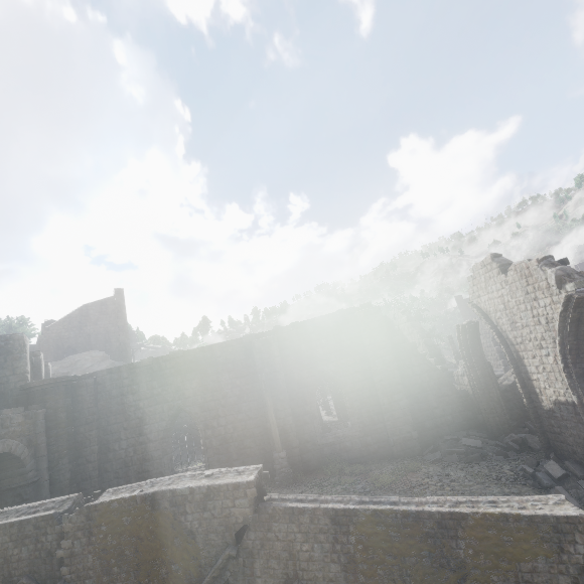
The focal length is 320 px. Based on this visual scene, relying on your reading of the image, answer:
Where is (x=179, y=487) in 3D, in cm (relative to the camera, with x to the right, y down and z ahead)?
(-239, 416, 684)

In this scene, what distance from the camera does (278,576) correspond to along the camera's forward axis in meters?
6.40

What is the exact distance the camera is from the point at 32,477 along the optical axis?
13.4 meters

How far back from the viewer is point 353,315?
1704 cm

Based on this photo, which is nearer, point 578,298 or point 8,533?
point 8,533

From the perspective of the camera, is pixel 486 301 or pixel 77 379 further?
pixel 77 379

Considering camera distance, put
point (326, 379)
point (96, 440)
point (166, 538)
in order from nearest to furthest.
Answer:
point (166, 538) → point (96, 440) → point (326, 379)

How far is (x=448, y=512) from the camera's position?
249 inches

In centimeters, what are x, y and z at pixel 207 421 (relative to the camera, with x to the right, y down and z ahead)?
(-421, 646, 1601)

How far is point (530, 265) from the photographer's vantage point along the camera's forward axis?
34.5 ft

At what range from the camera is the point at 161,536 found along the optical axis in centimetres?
674

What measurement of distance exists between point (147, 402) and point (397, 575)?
13.7 m

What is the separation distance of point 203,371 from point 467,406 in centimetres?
1317

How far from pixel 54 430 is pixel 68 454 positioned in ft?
4.54

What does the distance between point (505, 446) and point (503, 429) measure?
3.27 ft

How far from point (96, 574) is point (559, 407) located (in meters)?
13.7

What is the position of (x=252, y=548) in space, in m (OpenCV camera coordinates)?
(-0.81, 5.14, 6.54)

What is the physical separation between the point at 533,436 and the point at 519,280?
748 centimetres

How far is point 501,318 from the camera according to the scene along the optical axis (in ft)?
41.3

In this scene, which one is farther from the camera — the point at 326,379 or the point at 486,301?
the point at 326,379

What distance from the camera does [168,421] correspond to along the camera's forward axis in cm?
1600

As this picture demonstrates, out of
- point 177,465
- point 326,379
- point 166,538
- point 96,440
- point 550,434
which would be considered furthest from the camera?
point 326,379

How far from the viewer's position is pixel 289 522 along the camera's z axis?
21.5 ft
